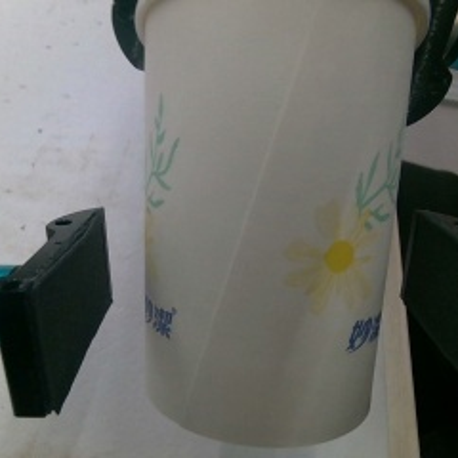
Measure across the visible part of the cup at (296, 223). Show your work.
Actual span ≈ 5.4 cm
Opposite edges: (145, 223), (394, 223)
Span in the image = 394 - 145 = 249 px
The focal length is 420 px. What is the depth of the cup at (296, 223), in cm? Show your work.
Depth = focal length * actual span / span in the image = 420 * 5.4 / 249 = 9.1 cm
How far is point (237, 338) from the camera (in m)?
0.09
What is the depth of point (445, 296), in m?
0.08
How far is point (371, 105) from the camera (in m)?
0.08
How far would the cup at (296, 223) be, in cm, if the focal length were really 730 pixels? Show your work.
Depth = focal length * actual span / span in the image = 730 * 5.4 / 249 = 15.8 cm
